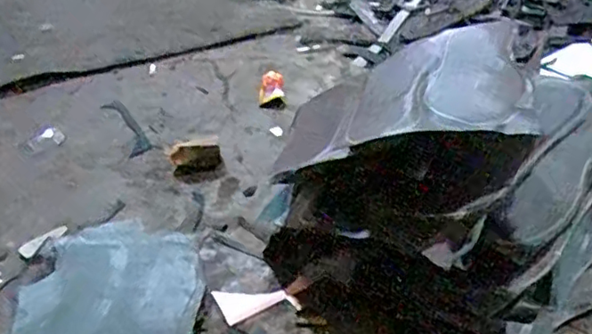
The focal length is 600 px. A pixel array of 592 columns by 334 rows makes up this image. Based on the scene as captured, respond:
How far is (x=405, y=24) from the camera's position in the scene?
124.2cm

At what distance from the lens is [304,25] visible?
4.255 feet

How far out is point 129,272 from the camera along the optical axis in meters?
0.810

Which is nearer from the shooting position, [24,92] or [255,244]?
[255,244]

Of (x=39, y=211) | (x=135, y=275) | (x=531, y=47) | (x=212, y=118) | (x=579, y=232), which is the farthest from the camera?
(x=212, y=118)

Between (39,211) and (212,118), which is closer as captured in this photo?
(39,211)

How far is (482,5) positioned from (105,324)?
3.090 ft

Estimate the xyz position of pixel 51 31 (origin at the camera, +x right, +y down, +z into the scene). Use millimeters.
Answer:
(-498, -275, 1219)

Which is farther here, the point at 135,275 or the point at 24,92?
the point at 24,92

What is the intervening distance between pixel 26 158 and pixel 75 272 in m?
0.286

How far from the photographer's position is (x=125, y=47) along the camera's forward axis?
1232 millimetres

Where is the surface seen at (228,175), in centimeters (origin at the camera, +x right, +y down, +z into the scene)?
(-10.9, 1.3, 96.7)

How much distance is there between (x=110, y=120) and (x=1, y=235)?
0.969ft

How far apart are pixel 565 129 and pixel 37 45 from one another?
100.5 cm

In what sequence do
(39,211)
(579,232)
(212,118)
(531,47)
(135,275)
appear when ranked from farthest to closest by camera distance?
(212,118) → (531,47) → (39,211) → (135,275) → (579,232)

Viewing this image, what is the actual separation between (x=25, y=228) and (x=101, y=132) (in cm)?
24.7

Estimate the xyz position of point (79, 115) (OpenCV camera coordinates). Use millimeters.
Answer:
(-391, -93, 1082)

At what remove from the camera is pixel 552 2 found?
1.164 metres

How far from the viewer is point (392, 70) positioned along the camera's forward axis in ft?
2.208

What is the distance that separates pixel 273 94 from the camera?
42.77 inches

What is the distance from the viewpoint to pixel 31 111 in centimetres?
106.7

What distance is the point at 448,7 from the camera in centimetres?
124.5

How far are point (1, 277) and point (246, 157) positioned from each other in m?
0.404
